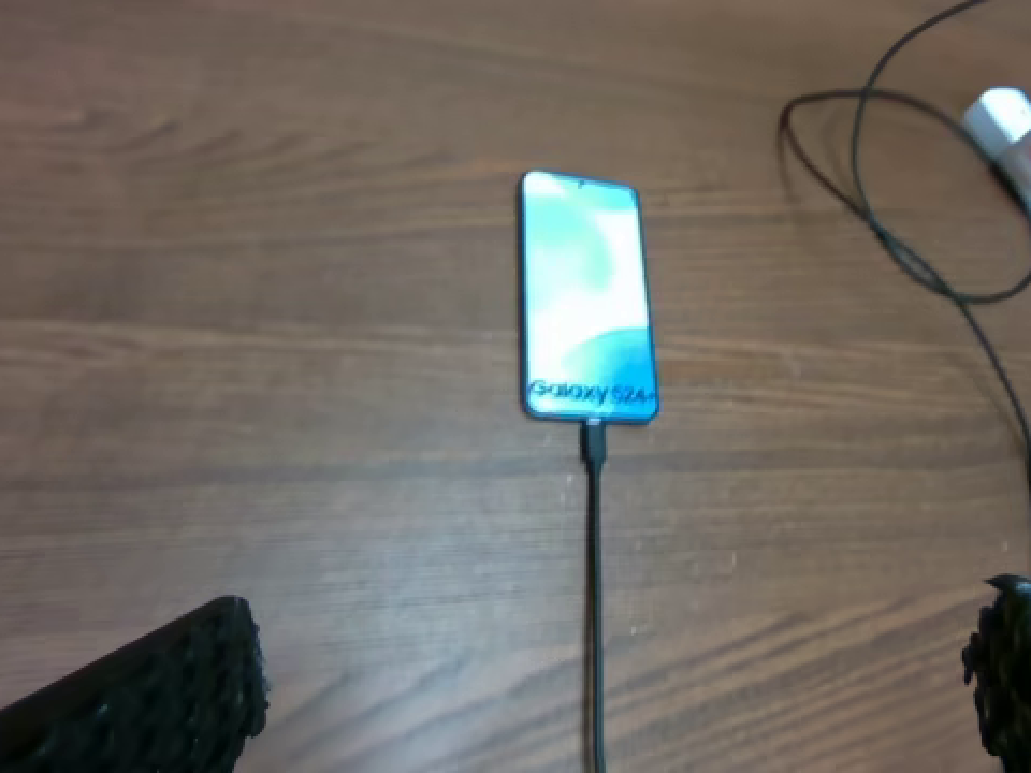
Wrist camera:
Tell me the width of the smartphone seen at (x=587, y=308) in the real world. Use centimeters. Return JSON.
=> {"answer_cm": 7.4}
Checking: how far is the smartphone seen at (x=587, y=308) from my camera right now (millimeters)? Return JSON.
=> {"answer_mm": 395}
